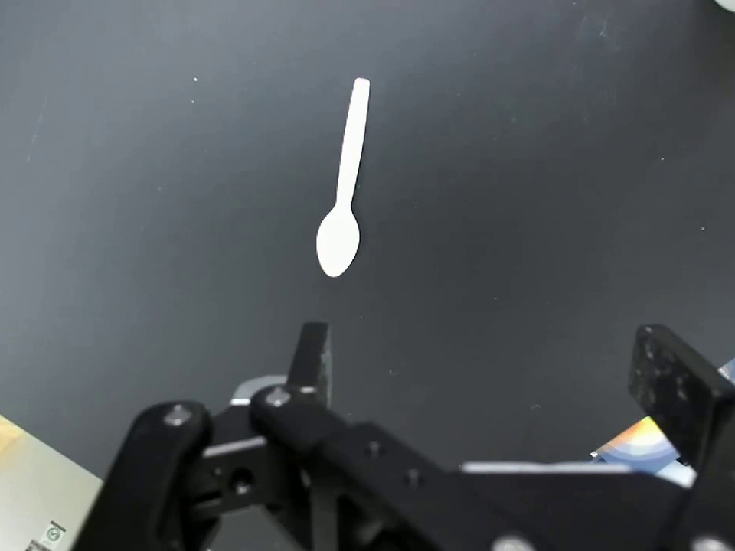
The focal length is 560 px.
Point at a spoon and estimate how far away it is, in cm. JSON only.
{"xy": [338, 240], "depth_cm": 43.7}
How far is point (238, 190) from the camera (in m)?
0.423
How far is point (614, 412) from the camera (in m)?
0.514
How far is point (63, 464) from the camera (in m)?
1.446
